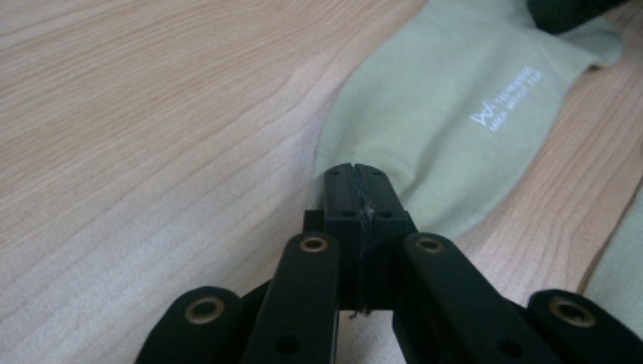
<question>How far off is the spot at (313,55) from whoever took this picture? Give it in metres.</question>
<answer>It's about 0.142 m away.</answer>
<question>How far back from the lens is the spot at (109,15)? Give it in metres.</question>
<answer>Approximately 0.140 m.</answer>
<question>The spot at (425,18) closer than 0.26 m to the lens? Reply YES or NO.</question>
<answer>YES.</answer>
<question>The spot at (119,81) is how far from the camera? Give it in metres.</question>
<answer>Maybe 0.127 m.</answer>
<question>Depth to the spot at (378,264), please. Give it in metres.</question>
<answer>Its depth is about 0.078 m.</answer>
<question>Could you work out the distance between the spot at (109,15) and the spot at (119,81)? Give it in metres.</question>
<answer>Estimated: 0.037 m.</answer>
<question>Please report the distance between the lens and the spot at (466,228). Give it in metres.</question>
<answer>Approximately 0.098 m.</answer>
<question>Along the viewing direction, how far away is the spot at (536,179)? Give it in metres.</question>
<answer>0.128 m from the camera.</answer>
